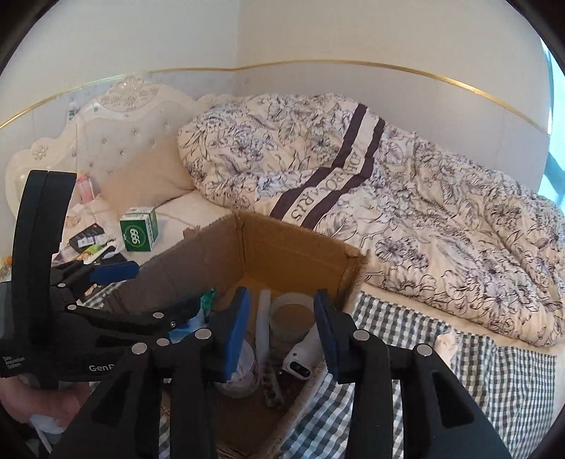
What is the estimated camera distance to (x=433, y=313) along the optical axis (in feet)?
1.066

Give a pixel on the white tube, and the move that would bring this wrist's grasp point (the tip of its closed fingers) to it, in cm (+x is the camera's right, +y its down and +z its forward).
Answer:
[263,325], offset (-2.9, 9.9, 18.8)

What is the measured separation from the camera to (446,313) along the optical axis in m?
0.316

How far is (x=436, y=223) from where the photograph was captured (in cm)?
46.1

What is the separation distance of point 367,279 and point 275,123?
0.597 m

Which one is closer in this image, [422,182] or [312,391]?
[312,391]

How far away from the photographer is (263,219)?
32.3 centimetres

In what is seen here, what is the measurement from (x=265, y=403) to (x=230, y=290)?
21.3cm

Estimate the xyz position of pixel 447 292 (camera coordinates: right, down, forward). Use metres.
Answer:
(0.308, 0.103, 0.311)

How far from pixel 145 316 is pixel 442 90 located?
3.931ft

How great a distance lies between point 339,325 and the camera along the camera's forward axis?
88 millimetres

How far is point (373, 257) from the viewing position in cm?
39.0

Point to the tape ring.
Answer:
[291,316]

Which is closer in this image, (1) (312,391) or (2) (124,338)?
(2) (124,338)

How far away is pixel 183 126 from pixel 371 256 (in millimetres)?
818

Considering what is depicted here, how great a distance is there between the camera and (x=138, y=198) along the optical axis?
24.61 inches

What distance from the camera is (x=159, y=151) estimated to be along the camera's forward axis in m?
0.728

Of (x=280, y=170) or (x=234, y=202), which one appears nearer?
(x=234, y=202)

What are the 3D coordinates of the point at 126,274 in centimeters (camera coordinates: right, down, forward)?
(-13.5, 3.2, 15.3)
